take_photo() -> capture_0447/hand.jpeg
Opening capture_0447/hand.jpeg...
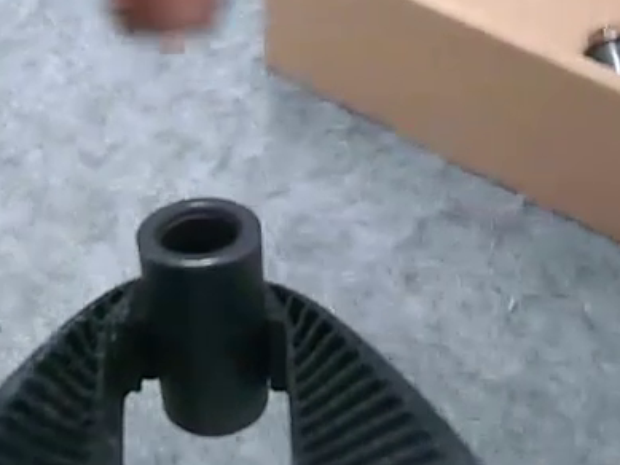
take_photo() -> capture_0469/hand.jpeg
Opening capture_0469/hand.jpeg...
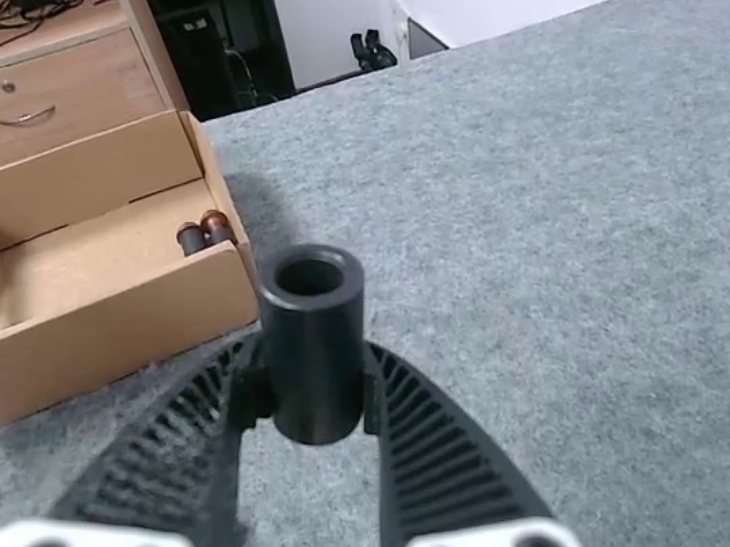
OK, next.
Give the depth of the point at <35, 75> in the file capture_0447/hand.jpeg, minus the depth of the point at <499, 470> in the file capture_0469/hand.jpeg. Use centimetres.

18.1

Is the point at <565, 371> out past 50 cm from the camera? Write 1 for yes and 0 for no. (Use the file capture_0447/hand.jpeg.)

0

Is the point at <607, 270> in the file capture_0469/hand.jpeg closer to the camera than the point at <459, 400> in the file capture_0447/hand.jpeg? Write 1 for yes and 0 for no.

0

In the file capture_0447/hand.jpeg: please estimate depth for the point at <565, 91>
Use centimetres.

20.8

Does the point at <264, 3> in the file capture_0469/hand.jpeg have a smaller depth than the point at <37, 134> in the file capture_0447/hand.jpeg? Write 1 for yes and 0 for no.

0

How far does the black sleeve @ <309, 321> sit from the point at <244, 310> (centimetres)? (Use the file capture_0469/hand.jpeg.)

27.5

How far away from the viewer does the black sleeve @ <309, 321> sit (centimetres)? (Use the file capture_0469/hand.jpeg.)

10.9

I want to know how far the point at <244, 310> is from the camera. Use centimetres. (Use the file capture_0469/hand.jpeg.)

37.6

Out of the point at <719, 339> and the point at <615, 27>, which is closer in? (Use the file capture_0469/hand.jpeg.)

point at <719, 339>

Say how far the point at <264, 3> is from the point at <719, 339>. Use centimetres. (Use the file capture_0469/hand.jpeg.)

134.5

